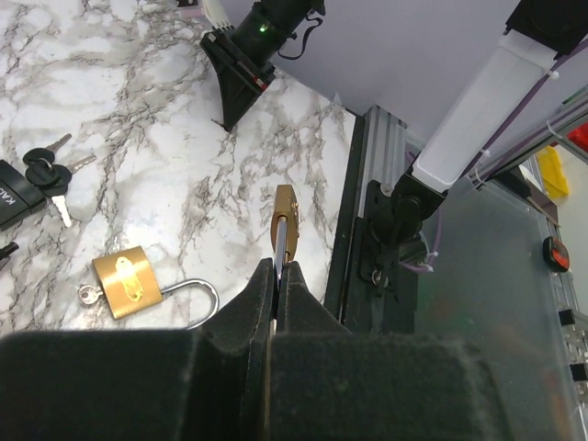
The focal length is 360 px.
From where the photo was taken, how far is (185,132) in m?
0.508

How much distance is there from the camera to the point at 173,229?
43.6 cm

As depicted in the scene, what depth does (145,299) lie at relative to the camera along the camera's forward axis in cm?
37.3

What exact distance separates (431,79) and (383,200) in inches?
10.26

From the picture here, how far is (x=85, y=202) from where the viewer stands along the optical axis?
0.402 meters

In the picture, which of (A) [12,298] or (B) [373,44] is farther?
(B) [373,44]

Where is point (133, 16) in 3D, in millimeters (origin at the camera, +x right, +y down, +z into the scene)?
(-257, -329, 561)

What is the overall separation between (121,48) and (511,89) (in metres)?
0.514

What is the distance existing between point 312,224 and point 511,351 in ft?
1.387

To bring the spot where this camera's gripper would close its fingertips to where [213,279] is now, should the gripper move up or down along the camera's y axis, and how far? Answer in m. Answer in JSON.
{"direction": "down", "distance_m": 0.047}

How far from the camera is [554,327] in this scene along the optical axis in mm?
714

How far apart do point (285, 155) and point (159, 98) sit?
203mm

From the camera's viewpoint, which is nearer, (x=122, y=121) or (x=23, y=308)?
(x=23, y=308)

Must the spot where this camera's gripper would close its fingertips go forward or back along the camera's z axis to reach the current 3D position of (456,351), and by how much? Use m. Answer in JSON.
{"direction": "back", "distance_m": 0.116}

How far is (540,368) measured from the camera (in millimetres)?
640

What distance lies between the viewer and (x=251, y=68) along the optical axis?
1.535 feet

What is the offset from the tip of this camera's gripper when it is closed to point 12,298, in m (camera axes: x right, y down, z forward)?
(-0.259, 0.050, 0.184)

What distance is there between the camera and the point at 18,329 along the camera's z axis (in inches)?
12.80

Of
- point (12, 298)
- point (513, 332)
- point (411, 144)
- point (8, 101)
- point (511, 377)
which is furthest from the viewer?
point (411, 144)

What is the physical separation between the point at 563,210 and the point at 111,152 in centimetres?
297.5

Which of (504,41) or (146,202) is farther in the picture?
(146,202)

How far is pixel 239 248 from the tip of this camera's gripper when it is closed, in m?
0.325

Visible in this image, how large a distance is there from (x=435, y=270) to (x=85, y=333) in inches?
25.39

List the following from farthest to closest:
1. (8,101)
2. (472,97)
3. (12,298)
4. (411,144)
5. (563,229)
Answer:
1. (563,229)
2. (411,144)
3. (8,101)
4. (472,97)
5. (12,298)

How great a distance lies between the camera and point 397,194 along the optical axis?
50.2 centimetres

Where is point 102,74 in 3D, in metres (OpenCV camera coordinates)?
(-0.265, -0.205, 0.486)

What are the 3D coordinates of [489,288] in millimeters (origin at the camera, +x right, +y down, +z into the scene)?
(362, 119, 671)
